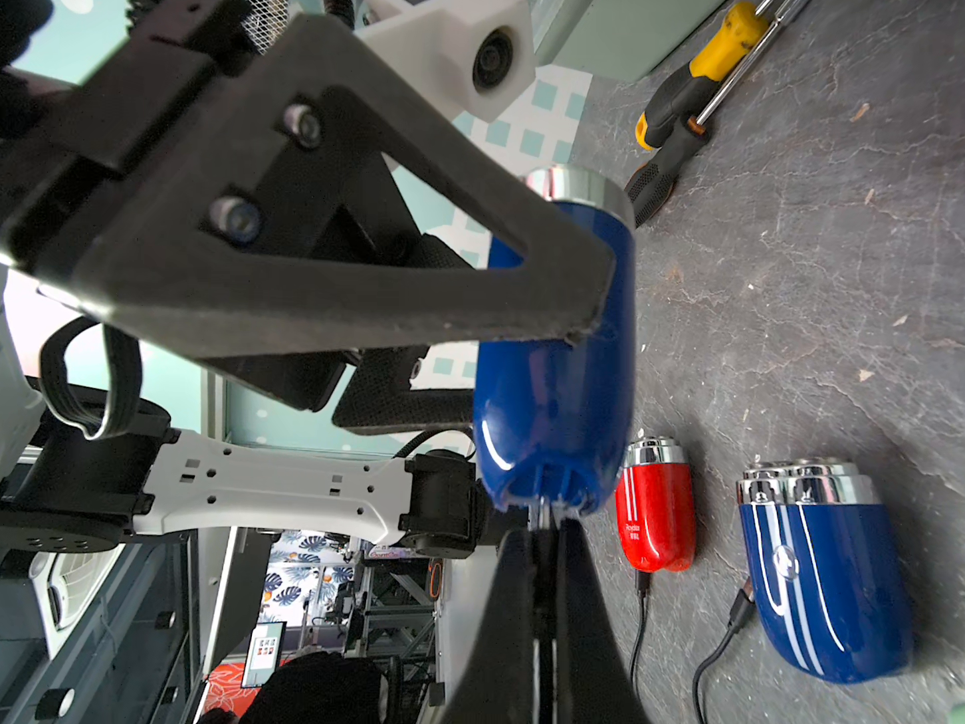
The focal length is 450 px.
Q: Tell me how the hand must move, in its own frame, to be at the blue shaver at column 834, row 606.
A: right 4.1 inches, down 2.7 inches, forward 1.4 inches
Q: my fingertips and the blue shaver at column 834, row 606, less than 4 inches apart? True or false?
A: false
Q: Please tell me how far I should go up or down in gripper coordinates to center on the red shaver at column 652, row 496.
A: down 4.6 inches
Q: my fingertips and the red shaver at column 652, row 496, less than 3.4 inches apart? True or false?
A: false
